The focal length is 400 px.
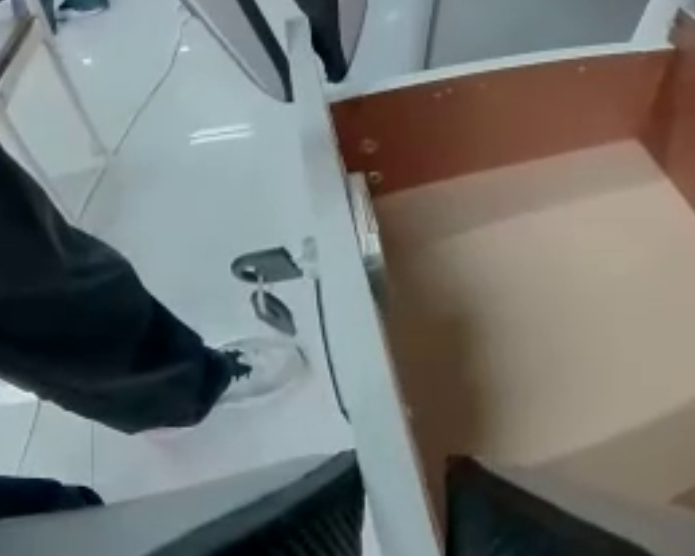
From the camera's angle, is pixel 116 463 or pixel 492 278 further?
pixel 116 463

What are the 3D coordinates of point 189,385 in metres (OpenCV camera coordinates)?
(-0.225, 0.151, 0.559)

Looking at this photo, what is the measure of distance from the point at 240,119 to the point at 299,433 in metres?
0.81

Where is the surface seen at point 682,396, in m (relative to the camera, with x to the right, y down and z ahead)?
(0.217, 0.081, 0.209)

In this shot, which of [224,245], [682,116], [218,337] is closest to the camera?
[682,116]

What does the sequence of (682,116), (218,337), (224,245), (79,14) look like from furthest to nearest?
(79,14), (224,245), (218,337), (682,116)

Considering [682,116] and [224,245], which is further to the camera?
[224,245]

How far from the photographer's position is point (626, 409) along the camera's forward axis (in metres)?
0.22

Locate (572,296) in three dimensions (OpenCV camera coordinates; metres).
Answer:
(0.159, 0.014, 0.261)

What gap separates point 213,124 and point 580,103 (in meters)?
0.98

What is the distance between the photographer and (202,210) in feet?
2.92

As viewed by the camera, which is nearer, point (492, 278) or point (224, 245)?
point (492, 278)

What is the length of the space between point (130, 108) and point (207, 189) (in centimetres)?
46.8

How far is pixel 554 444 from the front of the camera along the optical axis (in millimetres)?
218

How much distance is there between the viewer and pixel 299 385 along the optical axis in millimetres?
686

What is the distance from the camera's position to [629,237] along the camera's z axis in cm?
27.1

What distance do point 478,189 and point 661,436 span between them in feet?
0.74

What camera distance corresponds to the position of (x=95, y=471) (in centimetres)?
63.3

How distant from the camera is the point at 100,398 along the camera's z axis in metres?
0.46

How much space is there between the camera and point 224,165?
0.96 metres

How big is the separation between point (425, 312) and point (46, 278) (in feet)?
1.12

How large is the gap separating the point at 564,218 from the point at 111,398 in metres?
0.53

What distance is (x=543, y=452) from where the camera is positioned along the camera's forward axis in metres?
0.22
